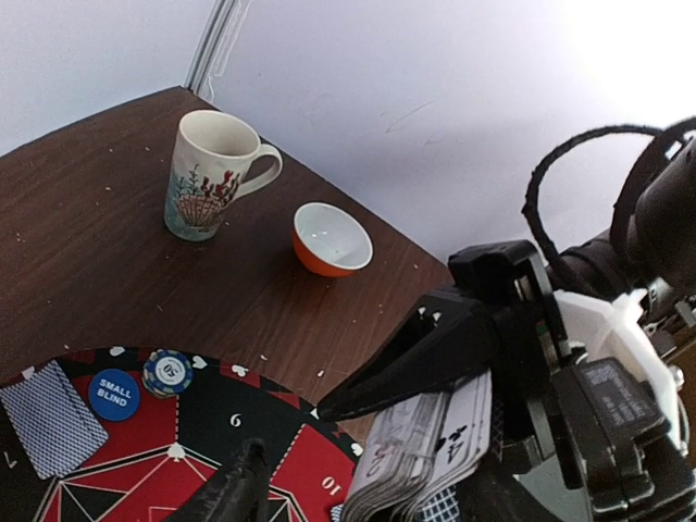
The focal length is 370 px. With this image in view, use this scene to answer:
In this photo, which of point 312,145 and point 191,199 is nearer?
point 191,199

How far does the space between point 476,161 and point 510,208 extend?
0.112m

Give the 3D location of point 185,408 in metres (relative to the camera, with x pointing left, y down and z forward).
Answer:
(0.158, 0.124, 0.294)

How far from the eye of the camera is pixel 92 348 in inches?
10.85

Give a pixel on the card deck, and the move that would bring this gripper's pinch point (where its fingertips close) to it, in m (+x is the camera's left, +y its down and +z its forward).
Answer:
(419, 457), offset (-0.015, -0.002, -0.004)

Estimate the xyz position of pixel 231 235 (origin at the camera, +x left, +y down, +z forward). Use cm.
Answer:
(16.7, -4.8, 46.0)

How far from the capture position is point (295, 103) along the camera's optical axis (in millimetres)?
658

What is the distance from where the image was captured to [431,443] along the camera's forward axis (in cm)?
9.6

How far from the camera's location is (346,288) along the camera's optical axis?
1.695 ft

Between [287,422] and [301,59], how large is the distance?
614 mm

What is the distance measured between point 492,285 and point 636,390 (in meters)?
0.076

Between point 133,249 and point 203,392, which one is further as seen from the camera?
point 133,249

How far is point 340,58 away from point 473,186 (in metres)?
0.343

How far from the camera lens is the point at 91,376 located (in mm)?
257

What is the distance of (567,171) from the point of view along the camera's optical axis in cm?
58.2

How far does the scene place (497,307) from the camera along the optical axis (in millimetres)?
129

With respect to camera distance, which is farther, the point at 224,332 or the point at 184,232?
the point at 184,232

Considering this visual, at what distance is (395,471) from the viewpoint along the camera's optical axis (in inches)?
3.41
